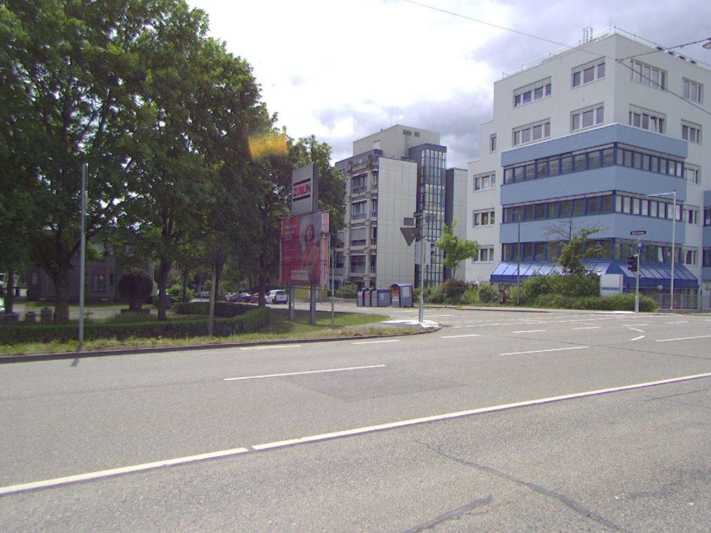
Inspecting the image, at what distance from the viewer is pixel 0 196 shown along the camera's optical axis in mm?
14213

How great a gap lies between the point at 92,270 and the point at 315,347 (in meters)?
42.3

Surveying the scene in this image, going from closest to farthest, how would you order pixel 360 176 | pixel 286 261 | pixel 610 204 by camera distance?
pixel 286 261
pixel 610 204
pixel 360 176

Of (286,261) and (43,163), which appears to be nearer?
(43,163)

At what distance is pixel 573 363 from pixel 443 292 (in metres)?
35.6

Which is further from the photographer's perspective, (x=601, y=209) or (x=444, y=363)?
(x=601, y=209)

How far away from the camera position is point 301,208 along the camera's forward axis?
76.4 ft

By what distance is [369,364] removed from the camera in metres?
8.91

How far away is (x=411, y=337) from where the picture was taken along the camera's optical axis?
13.7 meters

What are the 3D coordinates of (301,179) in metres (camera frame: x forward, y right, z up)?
(23.17, -2.44, 3.76)

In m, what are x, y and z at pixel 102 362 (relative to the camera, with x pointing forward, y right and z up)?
(8.58, -4.39, -1.60)

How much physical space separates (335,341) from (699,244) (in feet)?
169

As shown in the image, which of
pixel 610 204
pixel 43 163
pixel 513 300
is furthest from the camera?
pixel 610 204

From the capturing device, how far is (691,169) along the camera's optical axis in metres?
52.0

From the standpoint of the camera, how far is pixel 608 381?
7.84 m

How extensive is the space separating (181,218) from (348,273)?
53.3 meters

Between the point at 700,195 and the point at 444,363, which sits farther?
the point at 700,195

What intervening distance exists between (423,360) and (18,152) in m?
13.8

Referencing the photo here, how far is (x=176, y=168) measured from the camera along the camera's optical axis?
17.8 m

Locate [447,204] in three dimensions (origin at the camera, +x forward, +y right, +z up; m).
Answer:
(75.64, 13.01, 8.54)

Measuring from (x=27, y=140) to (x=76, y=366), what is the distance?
416 inches

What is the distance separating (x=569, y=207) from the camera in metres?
46.4

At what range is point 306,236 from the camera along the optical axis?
22229 millimetres
